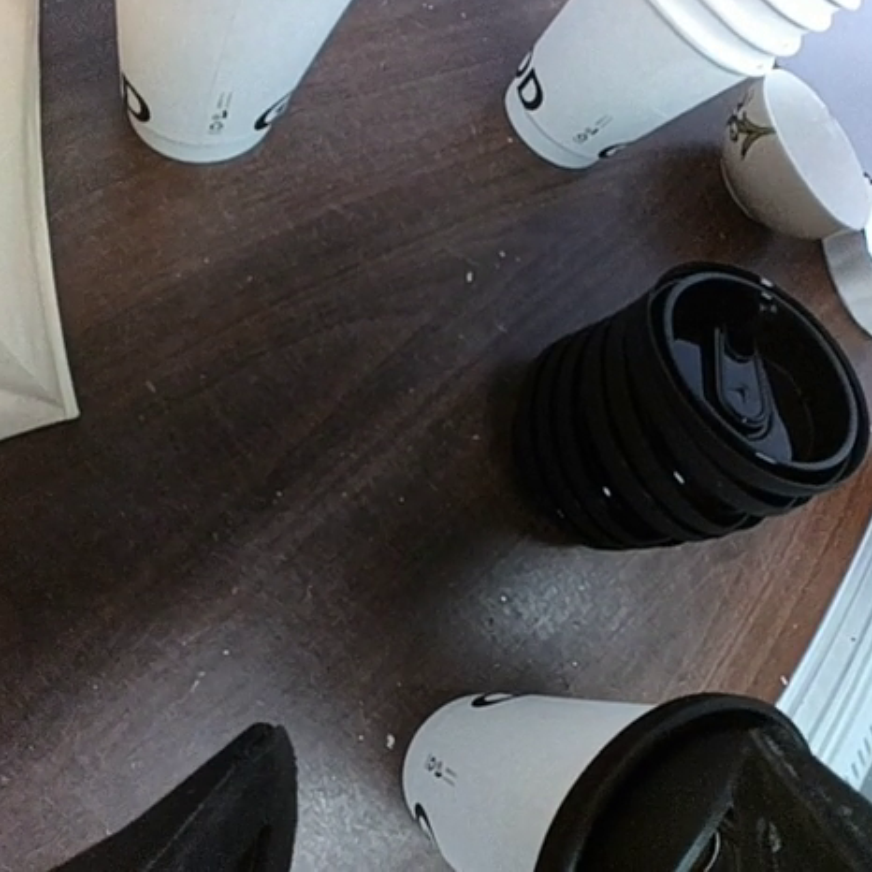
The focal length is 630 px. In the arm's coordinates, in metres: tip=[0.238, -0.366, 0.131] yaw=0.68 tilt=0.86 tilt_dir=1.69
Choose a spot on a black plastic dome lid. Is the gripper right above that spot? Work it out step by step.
Black plastic dome lid: at (758, 367)
Spot straight below the gripper: (327, 683)
Offset right in the picture ~ 0.122 m
Offset up in the picture ~ 0.110 m
Picture right, in the arm's axes = (cos(yaw), sin(yaw)) = (cos(0.68), sin(0.68)) = (0.778, 0.629)
Picture up, in the arm's axes = (-sin(yaw), cos(yaw)) = (-0.629, 0.778)
Move = offset right * picture right + offset up * picture up = 0.122 * (0.778, 0.629) + 0.110 * (-0.629, 0.778) = (0.026, 0.162) m
Target = tip + move = (0.238, -0.366) + (0.026, 0.162) = (0.264, -0.204) m
Distance to move = sqrt(0.026**2 + 0.162**2) = 0.164 m
Lined up (within 0.02 m)? 0.164 >= 0.02, so no
